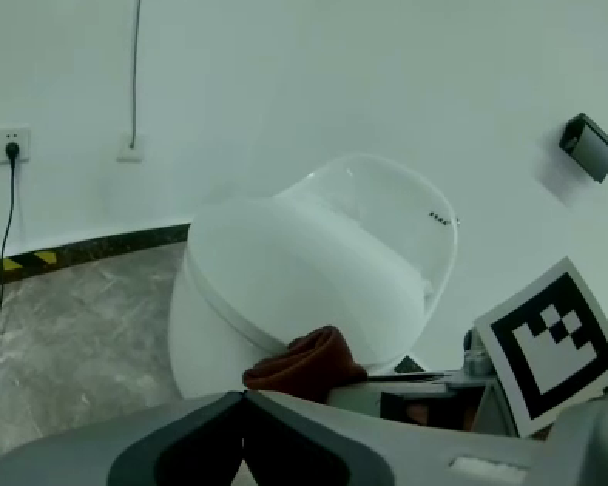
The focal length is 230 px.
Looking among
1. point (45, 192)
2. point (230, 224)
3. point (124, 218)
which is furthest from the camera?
point (124, 218)

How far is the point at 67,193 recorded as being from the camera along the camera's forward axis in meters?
0.451

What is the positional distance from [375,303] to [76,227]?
833mm

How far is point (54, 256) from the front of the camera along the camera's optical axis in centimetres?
46.1

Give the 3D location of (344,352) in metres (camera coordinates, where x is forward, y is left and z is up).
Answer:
(0.169, -0.034, -0.082)

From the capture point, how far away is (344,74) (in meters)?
0.831

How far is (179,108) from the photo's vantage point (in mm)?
638

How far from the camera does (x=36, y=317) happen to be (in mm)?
338

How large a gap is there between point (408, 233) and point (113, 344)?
78.0cm

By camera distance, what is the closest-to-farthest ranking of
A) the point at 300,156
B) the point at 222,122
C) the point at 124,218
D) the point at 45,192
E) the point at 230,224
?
the point at 230,224 → the point at 45,192 → the point at 124,218 → the point at 222,122 → the point at 300,156

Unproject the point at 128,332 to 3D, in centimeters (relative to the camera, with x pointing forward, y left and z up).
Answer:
(48.0, 46.5, -23.8)

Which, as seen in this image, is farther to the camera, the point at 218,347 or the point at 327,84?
the point at 327,84

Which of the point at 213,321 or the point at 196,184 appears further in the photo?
the point at 196,184

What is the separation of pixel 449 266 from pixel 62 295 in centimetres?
101.4

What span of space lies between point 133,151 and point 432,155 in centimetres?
97.1

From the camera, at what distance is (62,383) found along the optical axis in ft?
0.905

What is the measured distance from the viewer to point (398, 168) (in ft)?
1.891

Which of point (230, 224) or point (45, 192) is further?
point (45, 192)

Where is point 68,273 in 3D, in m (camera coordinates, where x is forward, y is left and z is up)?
(0.500, 0.740, -0.078)

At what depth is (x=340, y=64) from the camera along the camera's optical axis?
82.9cm

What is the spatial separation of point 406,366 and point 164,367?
3.019 ft

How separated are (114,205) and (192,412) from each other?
31.84 inches

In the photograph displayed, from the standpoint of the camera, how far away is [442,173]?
0.773 metres
